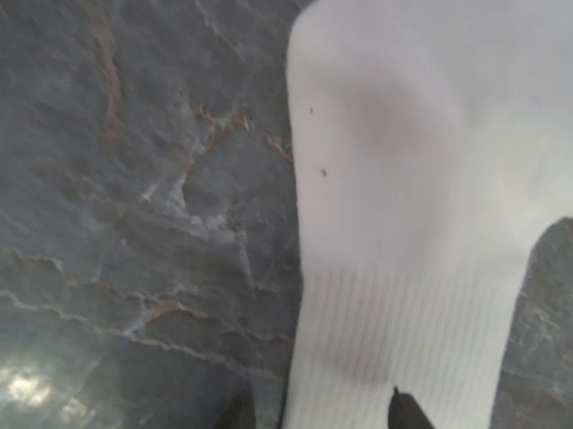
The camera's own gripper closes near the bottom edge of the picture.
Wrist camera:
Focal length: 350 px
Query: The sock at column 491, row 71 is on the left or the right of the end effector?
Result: right
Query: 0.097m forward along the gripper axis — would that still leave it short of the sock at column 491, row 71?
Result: no
